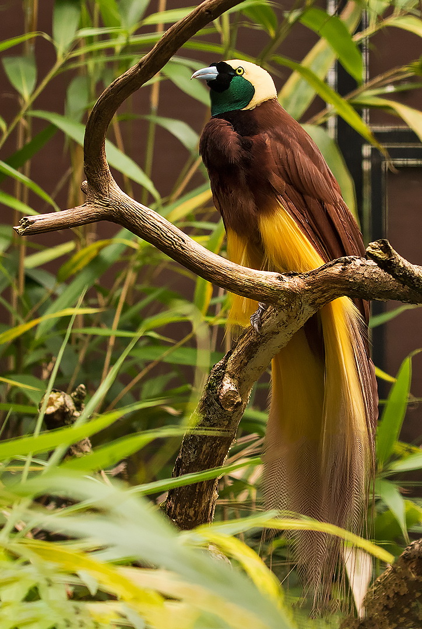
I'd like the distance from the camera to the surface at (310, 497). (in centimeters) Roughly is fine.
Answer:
Approximately 112 cm
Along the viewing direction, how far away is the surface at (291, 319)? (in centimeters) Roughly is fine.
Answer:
Approximately 98 cm
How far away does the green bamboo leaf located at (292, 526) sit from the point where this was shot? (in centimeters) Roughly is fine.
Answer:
Approximately 76 cm
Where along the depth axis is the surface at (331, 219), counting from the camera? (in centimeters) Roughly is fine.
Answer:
Approximately 112 cm
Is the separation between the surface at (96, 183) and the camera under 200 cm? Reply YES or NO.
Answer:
YES
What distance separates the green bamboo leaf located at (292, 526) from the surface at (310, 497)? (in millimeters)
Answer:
Approximately 371 mm
